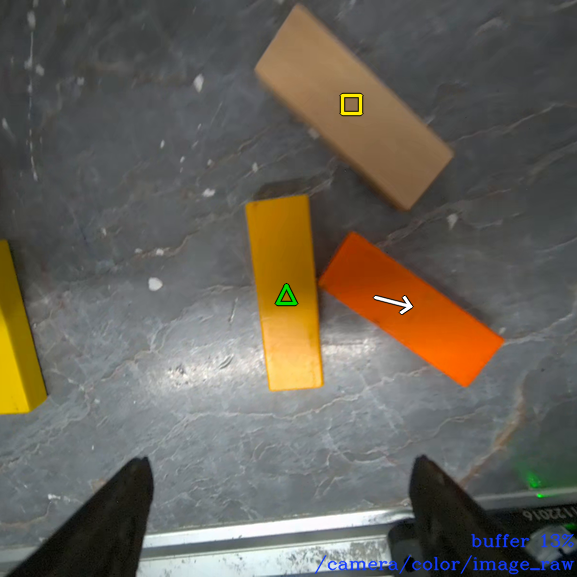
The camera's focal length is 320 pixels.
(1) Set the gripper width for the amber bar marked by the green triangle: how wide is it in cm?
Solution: about 3.0 cm
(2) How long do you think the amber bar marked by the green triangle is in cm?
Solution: about 9.1 cm
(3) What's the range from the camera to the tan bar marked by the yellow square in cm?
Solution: about 14.1 cm
